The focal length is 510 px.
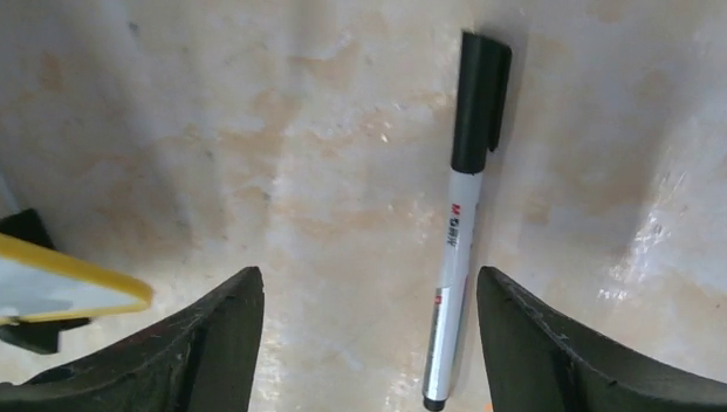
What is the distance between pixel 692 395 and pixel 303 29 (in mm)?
153

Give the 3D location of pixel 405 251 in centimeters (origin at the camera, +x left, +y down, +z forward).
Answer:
(-1.6, 1.7, 18.8)

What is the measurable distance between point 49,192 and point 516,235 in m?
0.231

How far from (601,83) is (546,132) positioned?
0.81 inches

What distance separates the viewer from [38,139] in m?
0.251

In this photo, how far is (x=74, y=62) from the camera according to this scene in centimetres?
22.2

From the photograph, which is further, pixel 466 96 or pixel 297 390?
pixel 297 390

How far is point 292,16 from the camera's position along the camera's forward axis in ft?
0.566

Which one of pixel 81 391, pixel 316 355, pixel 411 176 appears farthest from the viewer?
pixel 316 355

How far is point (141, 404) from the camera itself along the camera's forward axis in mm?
72

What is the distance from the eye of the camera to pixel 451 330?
18.8cm

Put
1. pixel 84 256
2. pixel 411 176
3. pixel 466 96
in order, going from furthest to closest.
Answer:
pixel 84 256, pixel 411 176, pixel 466 96

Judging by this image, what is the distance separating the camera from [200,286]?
24.1 cm

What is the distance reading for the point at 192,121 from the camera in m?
0.207

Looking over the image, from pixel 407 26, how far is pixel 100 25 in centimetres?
13.2

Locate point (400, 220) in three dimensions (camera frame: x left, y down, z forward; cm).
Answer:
(-1.4, 0.5, 18.4)

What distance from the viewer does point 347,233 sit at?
0.195m

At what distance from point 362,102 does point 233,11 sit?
0.188 feet

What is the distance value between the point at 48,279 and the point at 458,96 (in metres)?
0.155

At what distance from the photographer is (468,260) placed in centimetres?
17.8

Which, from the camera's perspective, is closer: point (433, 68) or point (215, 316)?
point (215, 316)

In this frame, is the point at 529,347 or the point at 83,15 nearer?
the point at 529,347

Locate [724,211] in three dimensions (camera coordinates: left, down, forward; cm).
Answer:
(-10.3, 0.2, 13.9)
